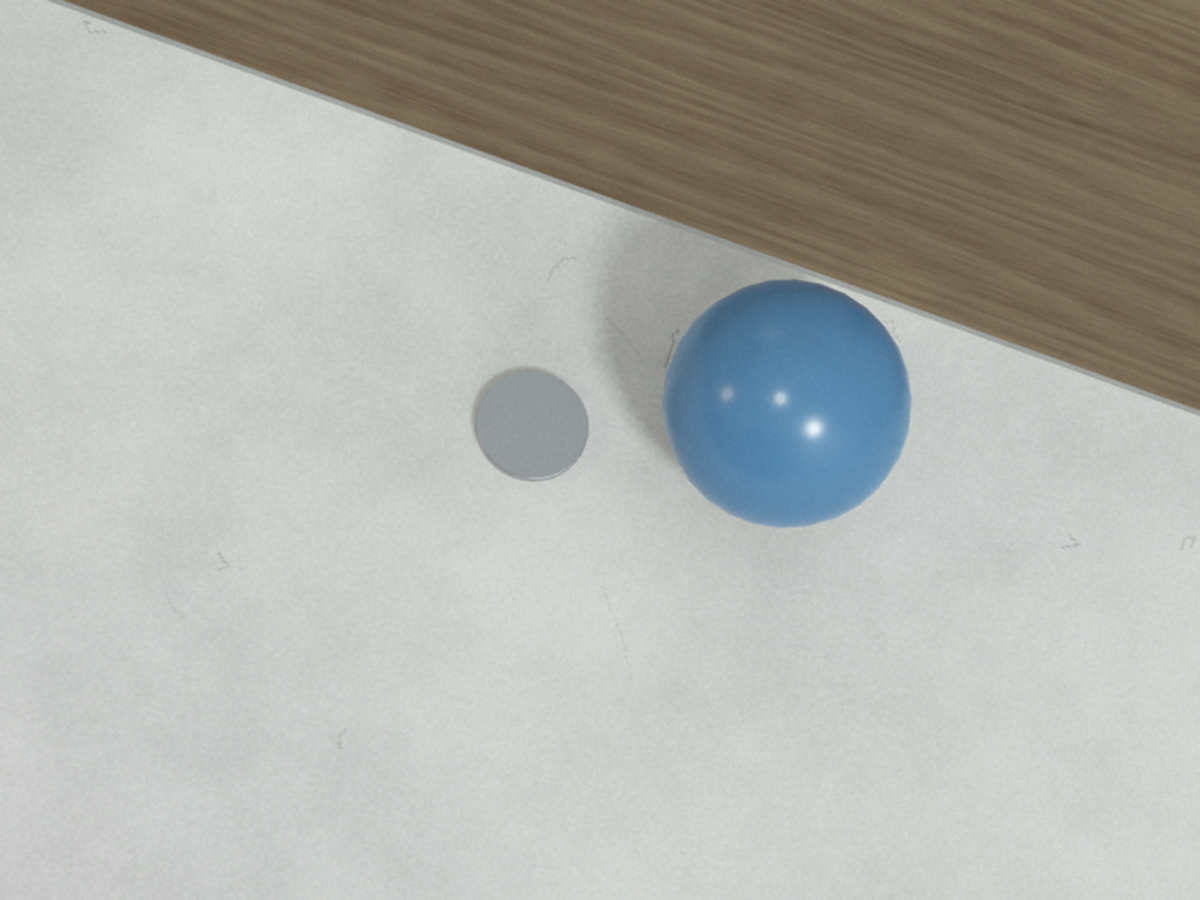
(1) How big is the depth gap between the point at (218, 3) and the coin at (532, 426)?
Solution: Around 0.896 m
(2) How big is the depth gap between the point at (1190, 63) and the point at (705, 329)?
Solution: Around 0.978 m
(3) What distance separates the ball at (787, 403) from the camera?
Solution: Around 0.510 m
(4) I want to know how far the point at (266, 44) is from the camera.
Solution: Around 1.437 m
